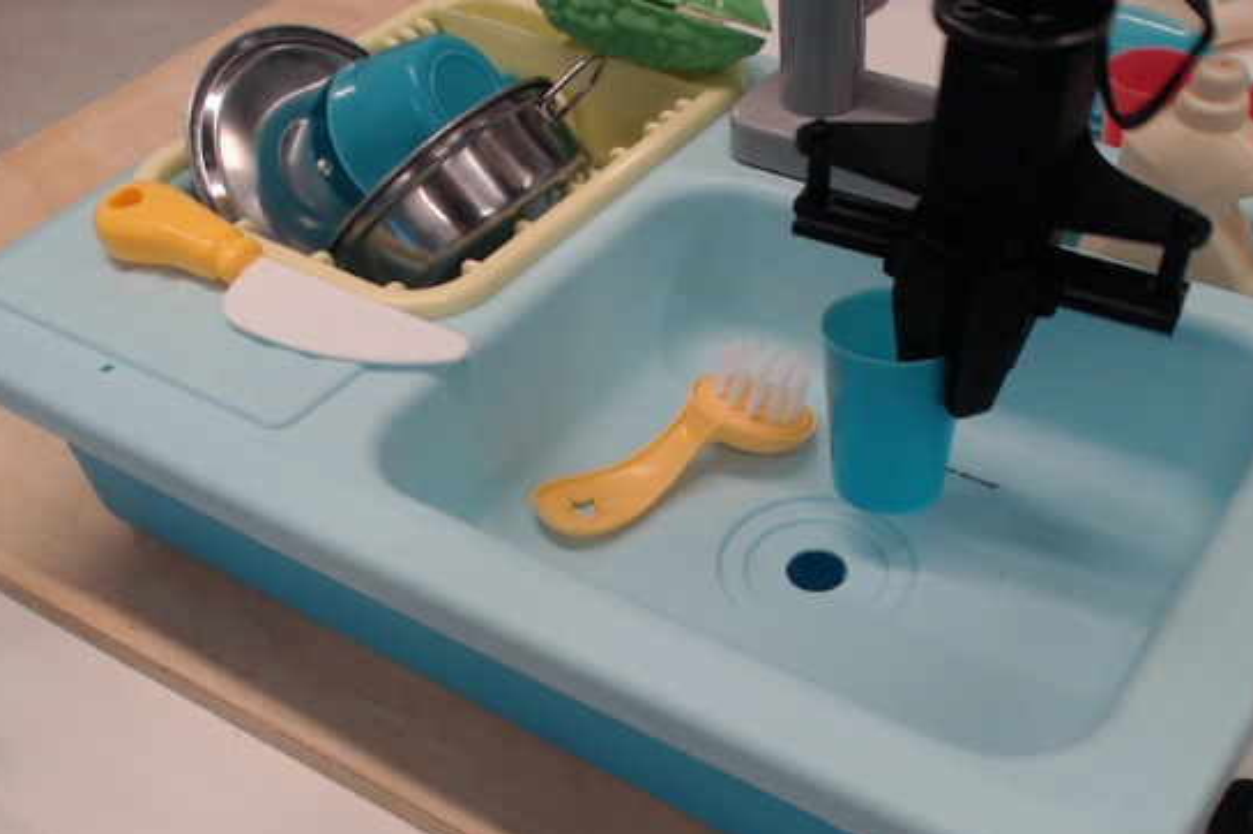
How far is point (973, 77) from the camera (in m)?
0.31
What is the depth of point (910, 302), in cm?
35.9
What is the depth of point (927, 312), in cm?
35.9
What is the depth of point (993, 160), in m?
0.32
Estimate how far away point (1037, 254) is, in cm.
34.3
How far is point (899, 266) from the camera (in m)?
0.35
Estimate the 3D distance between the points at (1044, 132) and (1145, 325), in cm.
5.9
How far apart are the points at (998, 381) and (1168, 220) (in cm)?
5.9
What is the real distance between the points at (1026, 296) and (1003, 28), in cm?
6.7
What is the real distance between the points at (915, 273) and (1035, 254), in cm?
3.0
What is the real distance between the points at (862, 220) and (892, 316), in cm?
2.6
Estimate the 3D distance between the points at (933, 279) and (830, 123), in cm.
4.8
